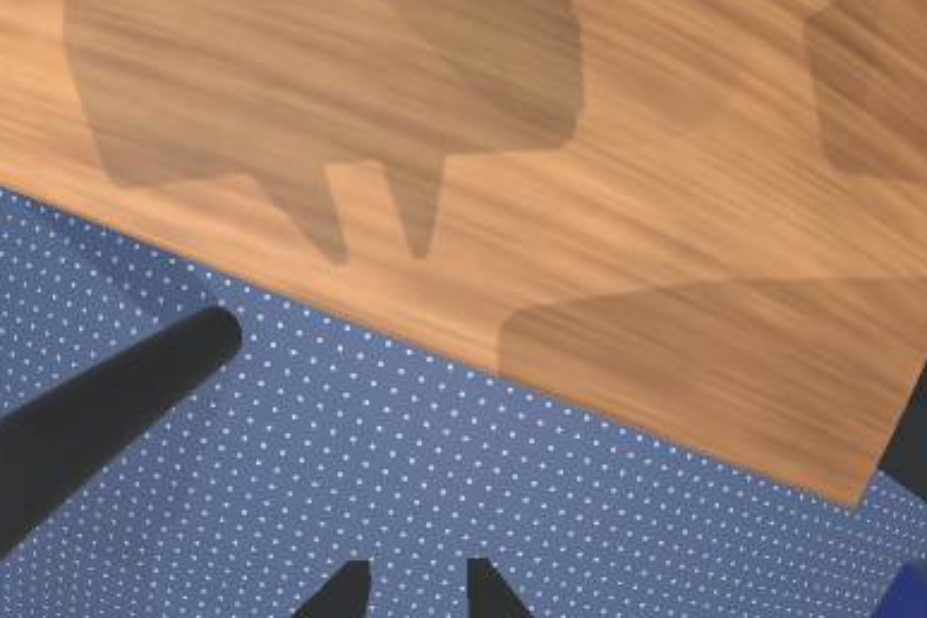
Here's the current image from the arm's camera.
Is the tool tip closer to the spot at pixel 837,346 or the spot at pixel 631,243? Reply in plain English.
The spot at pixel 631,243 sits closer.
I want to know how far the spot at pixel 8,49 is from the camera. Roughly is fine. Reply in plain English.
I'd say 16 cm.
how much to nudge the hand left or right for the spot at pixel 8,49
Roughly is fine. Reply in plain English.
About 14 cm left, I think.
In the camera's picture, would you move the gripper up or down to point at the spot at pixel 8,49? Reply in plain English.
It has to go up to point at the spot at pixel 8,49.
